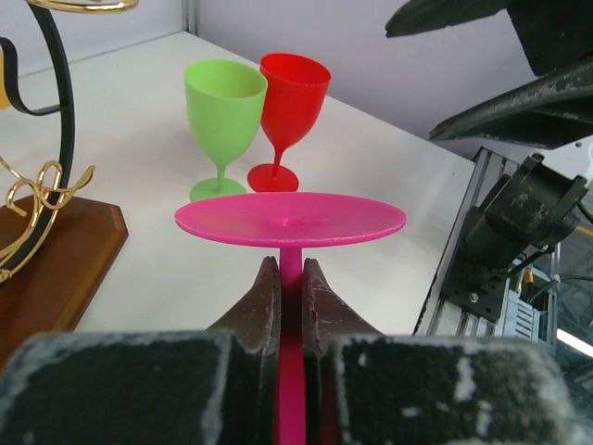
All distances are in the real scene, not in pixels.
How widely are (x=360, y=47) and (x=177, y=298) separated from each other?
0.602 metres

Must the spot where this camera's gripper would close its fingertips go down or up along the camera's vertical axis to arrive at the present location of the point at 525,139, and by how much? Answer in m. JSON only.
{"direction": "up", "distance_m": 0.058}

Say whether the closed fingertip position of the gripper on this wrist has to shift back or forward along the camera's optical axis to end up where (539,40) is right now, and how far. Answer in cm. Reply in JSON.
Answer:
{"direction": "forward", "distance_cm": 2.4}

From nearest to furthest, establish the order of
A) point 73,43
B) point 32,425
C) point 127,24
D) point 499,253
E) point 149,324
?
point 32,425
point 149,324
point 499,253
point 73,43
point 127,24

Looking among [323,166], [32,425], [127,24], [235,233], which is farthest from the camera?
[127,24]

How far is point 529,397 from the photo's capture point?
31mm

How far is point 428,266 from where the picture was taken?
1.531ft

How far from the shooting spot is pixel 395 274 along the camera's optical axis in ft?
1.463

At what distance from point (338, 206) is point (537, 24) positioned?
139 millimetres

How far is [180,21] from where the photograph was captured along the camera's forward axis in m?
0.841

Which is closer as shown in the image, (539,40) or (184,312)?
(539,40)

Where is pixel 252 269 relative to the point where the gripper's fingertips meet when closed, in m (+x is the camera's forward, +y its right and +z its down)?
(0.261, -0.051, 0.034)

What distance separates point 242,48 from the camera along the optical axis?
2.778 feet

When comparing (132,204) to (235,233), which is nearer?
(235,233)

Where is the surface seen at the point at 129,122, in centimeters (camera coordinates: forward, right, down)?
(55.7, -26.5, -15.6)

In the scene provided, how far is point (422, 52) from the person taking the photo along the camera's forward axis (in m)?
0.663

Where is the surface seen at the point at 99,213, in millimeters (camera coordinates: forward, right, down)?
(405, -226, -11)

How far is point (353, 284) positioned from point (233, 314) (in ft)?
1.134

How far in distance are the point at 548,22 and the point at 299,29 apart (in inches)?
26.52

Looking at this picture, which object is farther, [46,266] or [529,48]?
[46,266]

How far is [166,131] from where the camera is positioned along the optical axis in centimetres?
56.0

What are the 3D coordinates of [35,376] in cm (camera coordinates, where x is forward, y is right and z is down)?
(3.2, -2.4, 1.4)

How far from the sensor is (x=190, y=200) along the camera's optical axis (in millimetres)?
465

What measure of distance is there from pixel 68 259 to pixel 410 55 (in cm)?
64.9

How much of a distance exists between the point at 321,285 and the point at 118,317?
0.299 metres

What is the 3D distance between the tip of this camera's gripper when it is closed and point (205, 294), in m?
0.252

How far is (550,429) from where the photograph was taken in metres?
0.029
